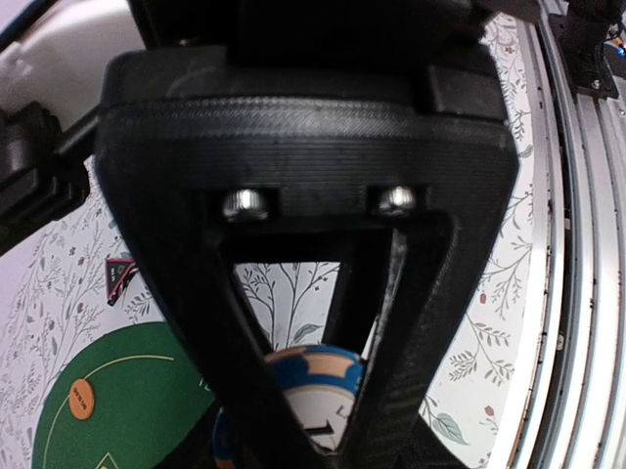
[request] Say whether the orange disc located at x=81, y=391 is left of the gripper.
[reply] Yes.
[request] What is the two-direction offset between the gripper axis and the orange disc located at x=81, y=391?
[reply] Left: 0.266 m; down: 0.209 m.
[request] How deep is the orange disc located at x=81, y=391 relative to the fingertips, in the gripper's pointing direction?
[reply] Approx. 0.122 m.
